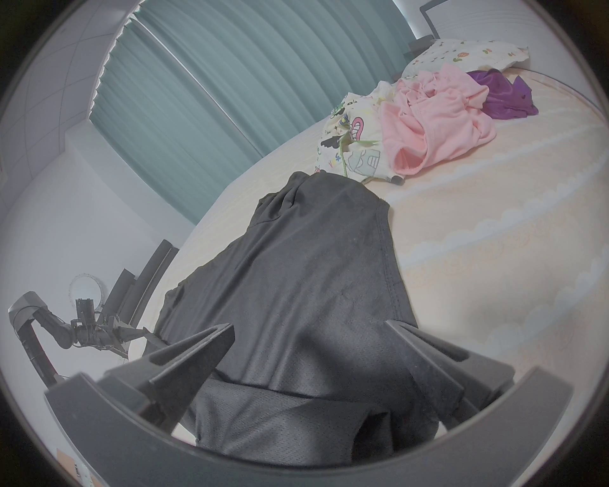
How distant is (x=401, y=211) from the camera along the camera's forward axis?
0.145 metres

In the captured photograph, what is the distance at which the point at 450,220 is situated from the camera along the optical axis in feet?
0.357

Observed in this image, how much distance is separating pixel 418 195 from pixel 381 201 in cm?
4.2

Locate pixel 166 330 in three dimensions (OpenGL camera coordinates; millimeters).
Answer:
(-322, -202, -284)

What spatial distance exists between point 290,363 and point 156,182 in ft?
8.970

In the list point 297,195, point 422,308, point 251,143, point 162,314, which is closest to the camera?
point 422,308

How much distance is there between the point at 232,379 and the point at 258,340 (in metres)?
0.046

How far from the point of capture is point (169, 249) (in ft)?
6.177

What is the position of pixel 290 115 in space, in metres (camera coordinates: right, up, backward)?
(-0.122, 1.090, -1.181)

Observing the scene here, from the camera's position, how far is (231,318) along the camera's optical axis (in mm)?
181

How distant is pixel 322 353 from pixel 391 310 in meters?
0.055

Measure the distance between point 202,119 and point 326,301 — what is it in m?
1.910

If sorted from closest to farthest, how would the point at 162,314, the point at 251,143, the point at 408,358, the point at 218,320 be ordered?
1. the point at 408,358
2. the point at 218,320
3. the point at 162,314
4. the point at 251,143

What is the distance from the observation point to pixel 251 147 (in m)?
1.418

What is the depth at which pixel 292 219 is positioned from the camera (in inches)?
9.43

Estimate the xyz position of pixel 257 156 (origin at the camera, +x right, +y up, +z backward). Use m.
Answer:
(-0.467, 0.863, -1.479)

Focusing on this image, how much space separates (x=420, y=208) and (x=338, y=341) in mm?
136

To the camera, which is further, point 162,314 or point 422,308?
point 162,314

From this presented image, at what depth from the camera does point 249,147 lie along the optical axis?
141.5 cm

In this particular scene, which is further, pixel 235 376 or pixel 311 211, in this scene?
pixel 311 211

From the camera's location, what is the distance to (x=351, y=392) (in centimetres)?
7.0

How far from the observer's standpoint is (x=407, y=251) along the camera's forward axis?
0.119 m
